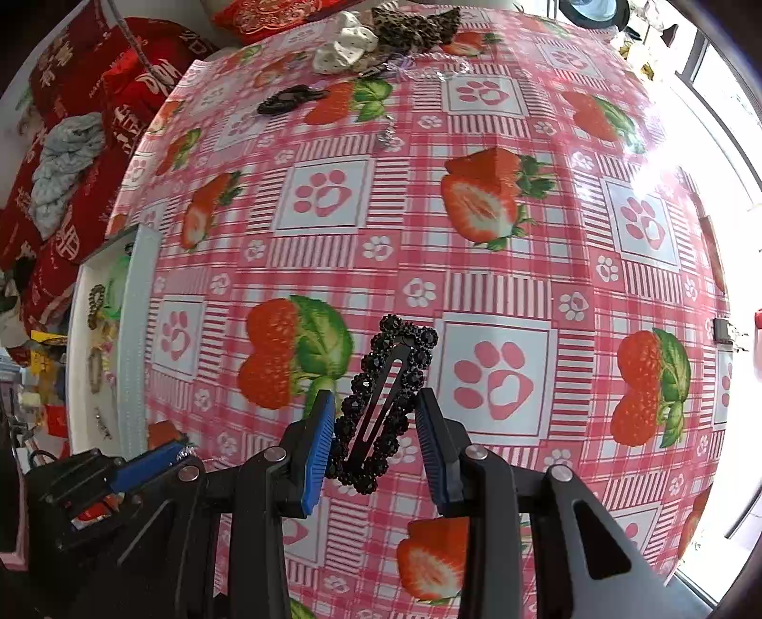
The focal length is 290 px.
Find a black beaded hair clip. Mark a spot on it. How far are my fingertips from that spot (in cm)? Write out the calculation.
Where the fingertips would meet: pixel (375, 406), depth: about 12.9 cm
Black beaded hair clip: pixel (406, 342), depth: about 12.9 cm
Forward = object depth - fingertip depth = 12.9 - 12.9 = 0.0 cm
Right of the fingertips: about 1.3 cm
Down from the fingertips: about -2.9 cm
Distance = sqrt(forward^2 + right^2 + down^2) = sqrt(0.0^2 + 1.3^2 + (-2.9)^2) = 3.2 cm
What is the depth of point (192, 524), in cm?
4.9
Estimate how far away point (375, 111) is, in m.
0.211
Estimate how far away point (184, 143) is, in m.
0.288
